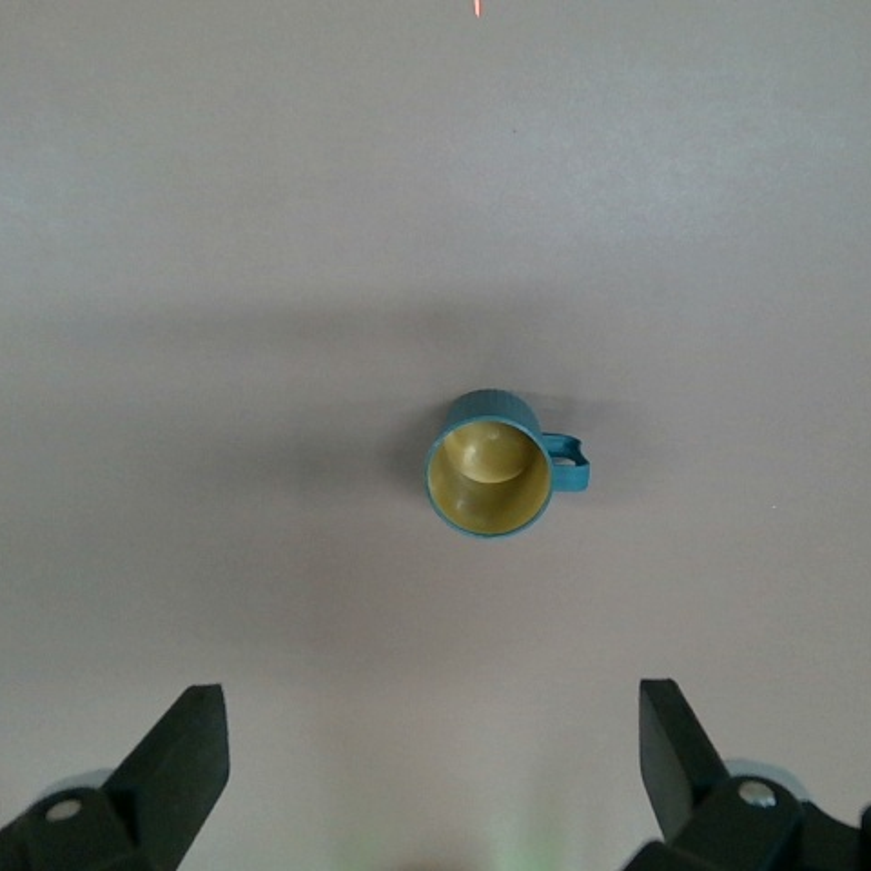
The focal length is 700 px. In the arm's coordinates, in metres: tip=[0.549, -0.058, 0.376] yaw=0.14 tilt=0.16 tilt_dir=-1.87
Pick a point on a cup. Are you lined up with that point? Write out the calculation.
Cup: at (494, 470)
Going straight down, the gripper lands at: (489, 407)
Gap right in the picture ≈ 0.000 m
Gap up in the picture ≈ -0.062 m
Picture right, in the arm's axes = (cos(yaw), sin(yaw)) = (cos(0.14), sin(0.14)) = (0.990, 0.140)
Picture up, in the arm's axes = (-sin(yaw), cos(yaw)) = (-0.140, 0.990)
Move = gap right * picture right + gap up * picture up = 0.000 * (0.990, 0.140) + (-0.062) * (-0.140, 0.990) = (0.009, -0.061) m
Goal = tip + move = (0.549, -0.058) + (0.009, -0.061) = (0.558, -0.119) m
Length of the move = sqrt(0.009^2 + (-0.061)^2) = 0.062 m
Lined up (within 0.02 m)? 0.062 >= 0.02, so no
